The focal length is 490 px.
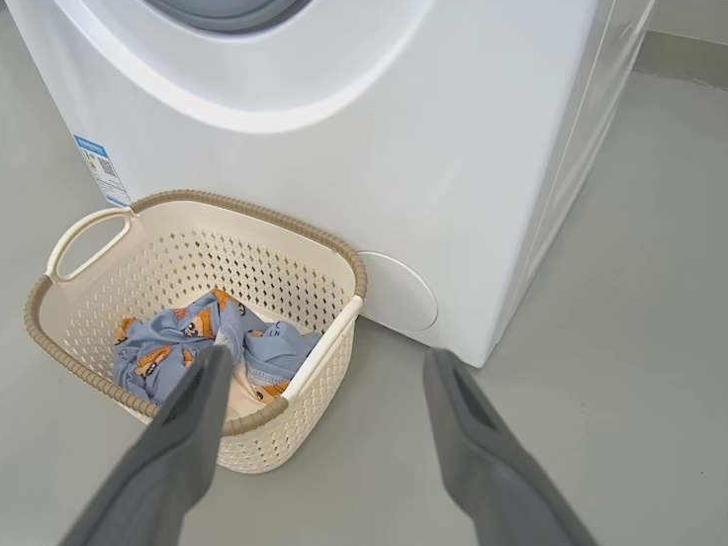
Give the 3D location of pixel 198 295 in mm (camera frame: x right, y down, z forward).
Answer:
(-198, 27, 569)

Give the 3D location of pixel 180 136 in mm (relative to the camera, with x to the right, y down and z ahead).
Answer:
(-184, -137, 477)

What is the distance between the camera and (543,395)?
1.581ft

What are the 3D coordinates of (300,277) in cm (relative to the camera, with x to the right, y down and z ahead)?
(-6.7, 0.5, 50.1)

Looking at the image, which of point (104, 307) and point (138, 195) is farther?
point (138, 195)

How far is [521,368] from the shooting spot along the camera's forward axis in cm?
50.2

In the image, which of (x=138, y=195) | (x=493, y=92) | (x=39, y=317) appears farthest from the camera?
(x=138, y=195)

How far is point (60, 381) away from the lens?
0.499 metres

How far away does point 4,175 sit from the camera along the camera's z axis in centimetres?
77.1

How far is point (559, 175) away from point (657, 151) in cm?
49.9

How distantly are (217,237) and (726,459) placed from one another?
1.683ft

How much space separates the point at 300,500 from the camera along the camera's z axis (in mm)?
414

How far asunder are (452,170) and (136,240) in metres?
0.339

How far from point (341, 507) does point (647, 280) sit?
1.364ft

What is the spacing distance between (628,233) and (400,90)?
17.06 inches

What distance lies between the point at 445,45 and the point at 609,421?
36.1 centimetres

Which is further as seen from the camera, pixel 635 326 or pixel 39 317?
pixel 635 326

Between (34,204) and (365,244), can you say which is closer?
(365,244)

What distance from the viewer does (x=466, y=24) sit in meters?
0.272

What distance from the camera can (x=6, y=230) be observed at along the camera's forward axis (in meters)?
0.673

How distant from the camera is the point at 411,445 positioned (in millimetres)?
448

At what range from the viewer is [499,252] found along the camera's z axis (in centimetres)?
36.9

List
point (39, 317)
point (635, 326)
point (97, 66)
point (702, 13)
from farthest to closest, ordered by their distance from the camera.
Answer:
point (702, 13) → point (635, 326) → point (97, 66) → point (39, 317)
